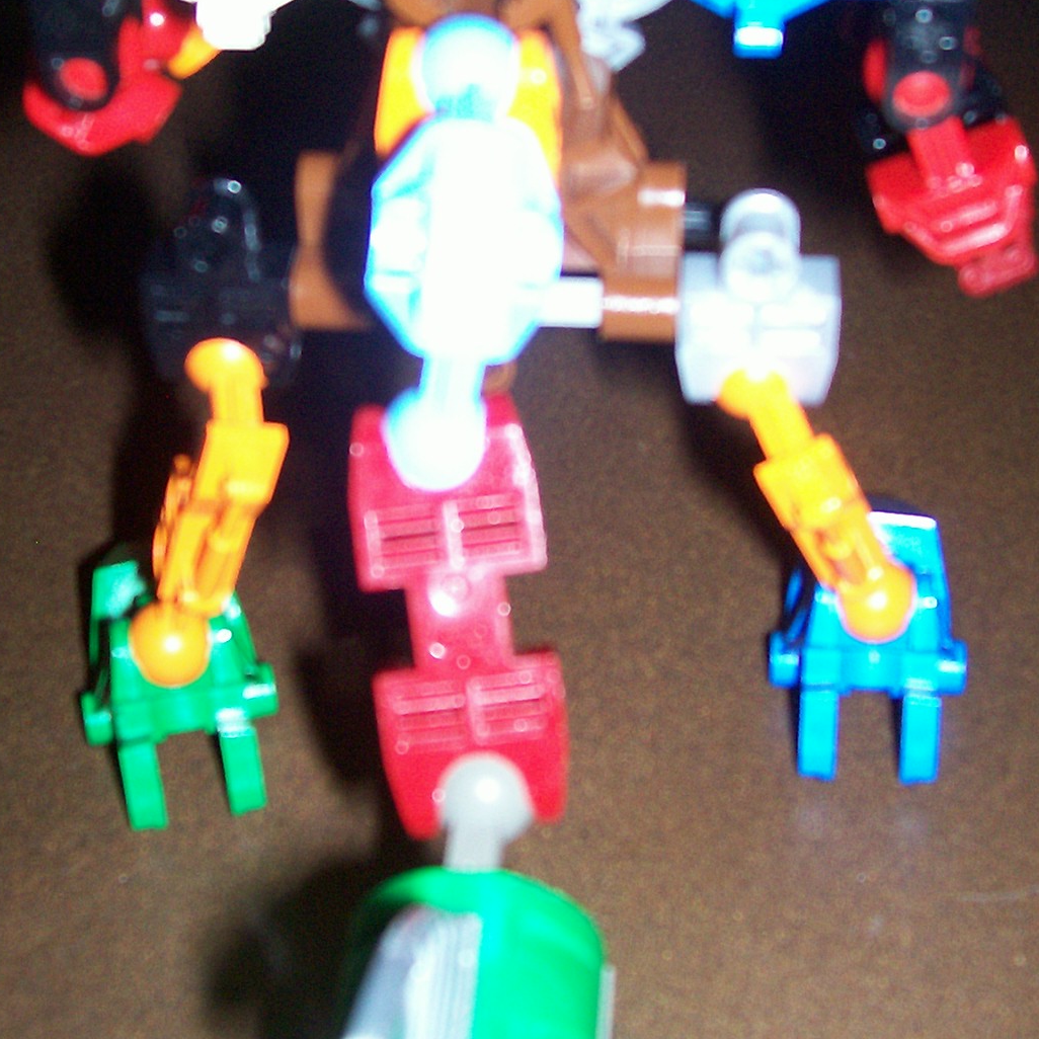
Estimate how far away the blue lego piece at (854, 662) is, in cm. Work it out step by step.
Edge pixels: (904, 512), (904, 784)
Physical size ≈ 3.5 cm
Size in the image = 784 − 512 = 272 px
Focal length ≈ 2040 px
Depth = focal length × physical size / size in the image = 2040 × 3.5 / 272 = 26.2 cm
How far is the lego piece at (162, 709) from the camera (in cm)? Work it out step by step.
Edge pixels: (132, 547), (132, 827)
Physical size ≈ 3.5 cm
Size in the image = 827 − 547 = 280 px
Depth = focal length × physical size / size in the image = 2040 × 3.5 / 280 = 25.5 cm
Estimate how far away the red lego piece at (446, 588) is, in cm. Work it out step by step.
Edge pixels: (373, 407), (433, 837)
Physical size ≈ 4.8 cm
Size in the image = √((433 − 373)² + (837 − 407)²) = 434 px
Depth = focal length × physical size / size in the image = 2040 × 4.8 / 434 = 22.6 cm
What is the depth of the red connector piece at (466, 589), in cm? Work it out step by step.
Edge pixels: (379, 407), (433, 838)
Physical size ≈ 4.7 cm
Size in the image = √((433 − 379)² + (838 − 407)²) = 434 px
Depth = focal length × physical size / size in the image = 2040 × 4.7 / 434 = 22.1 cm
